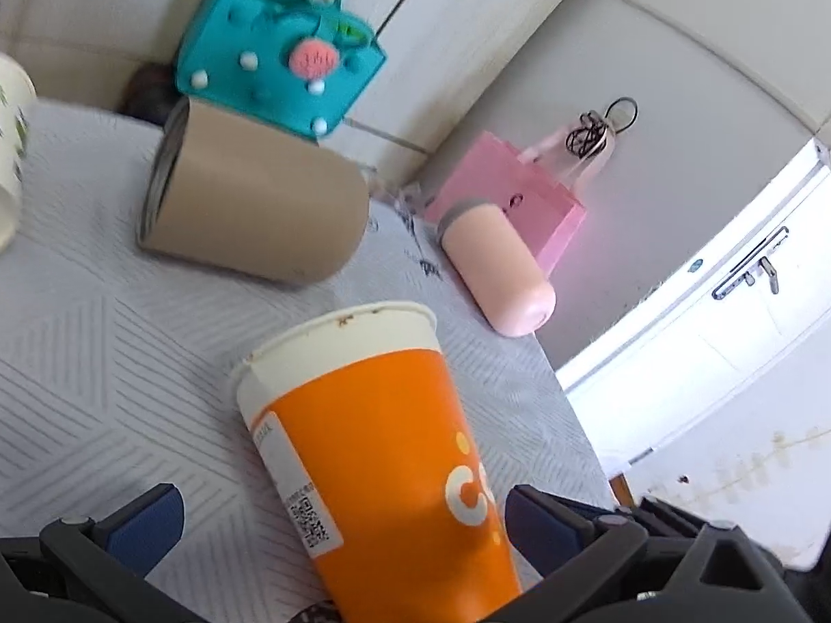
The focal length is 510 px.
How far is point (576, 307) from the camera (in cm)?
88.2
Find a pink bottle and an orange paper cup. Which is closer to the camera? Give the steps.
Pink bottle: at (498, 276), depth ~ 37.4 cm
Orange paper cup: at (389, 481), depth ~ 15.0 cm
Compare the depths: 15.0 < 37.4
Answer: orange paper cup
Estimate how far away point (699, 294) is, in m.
0.782
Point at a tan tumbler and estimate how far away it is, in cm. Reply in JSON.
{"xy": [252, 200], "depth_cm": 21.0}
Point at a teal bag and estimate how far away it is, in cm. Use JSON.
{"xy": [280, 50], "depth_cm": 63.6}
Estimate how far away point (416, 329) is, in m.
0.167
